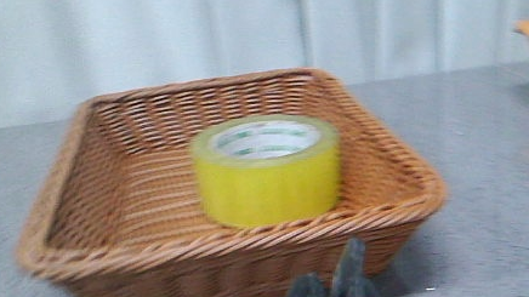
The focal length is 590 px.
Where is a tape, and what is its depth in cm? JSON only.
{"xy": [267, 169], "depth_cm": 40.2}
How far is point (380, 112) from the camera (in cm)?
70.4
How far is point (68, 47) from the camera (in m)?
0.717
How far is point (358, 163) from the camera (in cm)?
46.7
